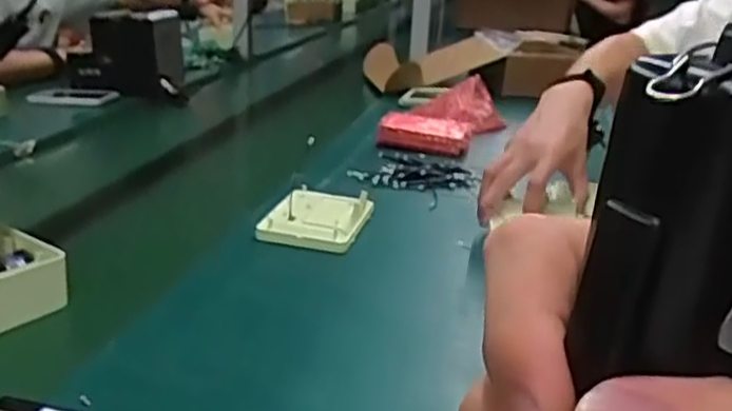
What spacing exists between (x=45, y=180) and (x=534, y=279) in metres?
1.40

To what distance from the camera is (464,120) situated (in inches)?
47.10

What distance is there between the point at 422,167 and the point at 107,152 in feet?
2.24

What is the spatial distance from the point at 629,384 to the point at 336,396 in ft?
1.29

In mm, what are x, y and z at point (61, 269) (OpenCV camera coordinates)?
(-258, 54, 629)

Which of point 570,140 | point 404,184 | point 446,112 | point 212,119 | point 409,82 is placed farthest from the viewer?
point 212,119

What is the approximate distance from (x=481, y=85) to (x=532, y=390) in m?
1.15

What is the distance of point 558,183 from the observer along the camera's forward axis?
3.165 feet

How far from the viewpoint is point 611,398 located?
0.13 m

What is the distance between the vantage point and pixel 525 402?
0.14m

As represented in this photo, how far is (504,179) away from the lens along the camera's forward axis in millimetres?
810

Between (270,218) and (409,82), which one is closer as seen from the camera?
(270,218)

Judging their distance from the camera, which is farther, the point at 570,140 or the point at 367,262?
the point at 570,140

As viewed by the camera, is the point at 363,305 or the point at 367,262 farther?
the point at 367,262

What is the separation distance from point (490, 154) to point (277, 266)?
1.637ft

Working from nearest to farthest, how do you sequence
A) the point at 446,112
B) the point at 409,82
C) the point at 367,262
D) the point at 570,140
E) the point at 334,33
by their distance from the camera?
the point at 367,262, the point at 570,140, the point at 446,112, the point at 409,82, the point at 334,33

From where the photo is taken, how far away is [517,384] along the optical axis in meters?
0.15

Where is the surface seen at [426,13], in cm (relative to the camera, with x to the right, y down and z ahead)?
(14.2, -45.2, 174.1)

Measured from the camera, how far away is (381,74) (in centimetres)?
162.4

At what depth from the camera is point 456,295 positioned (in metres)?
0.69

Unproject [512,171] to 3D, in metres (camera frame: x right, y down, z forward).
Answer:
(0.157, -0.037, 0.800)

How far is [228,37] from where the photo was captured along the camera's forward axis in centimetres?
194.4

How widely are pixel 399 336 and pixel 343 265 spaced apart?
134 mm
